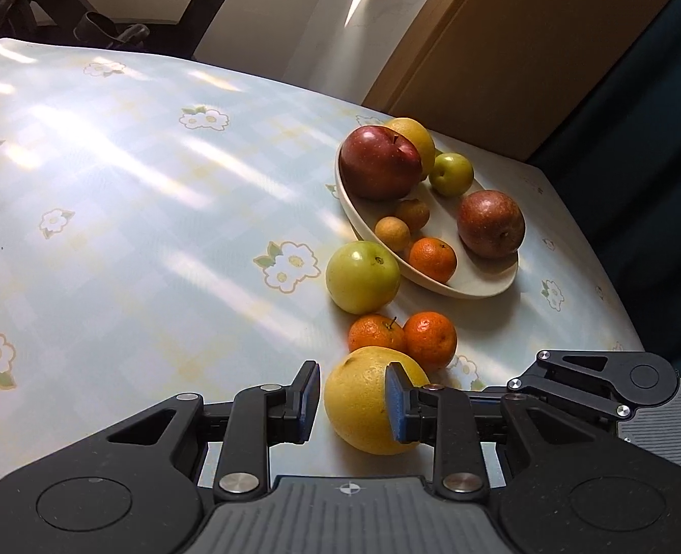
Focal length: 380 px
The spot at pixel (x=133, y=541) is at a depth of 0.041m.
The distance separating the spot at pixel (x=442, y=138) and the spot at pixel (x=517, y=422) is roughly 0.487m.
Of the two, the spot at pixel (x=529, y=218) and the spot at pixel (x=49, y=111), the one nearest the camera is the spot at pixel (x=49, y=111).
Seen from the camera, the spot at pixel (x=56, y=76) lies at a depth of 0.251m.
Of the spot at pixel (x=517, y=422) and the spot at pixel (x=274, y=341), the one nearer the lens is the spot at pixel (x=517, y=422).
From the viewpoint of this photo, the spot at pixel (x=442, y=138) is 0.496m away.
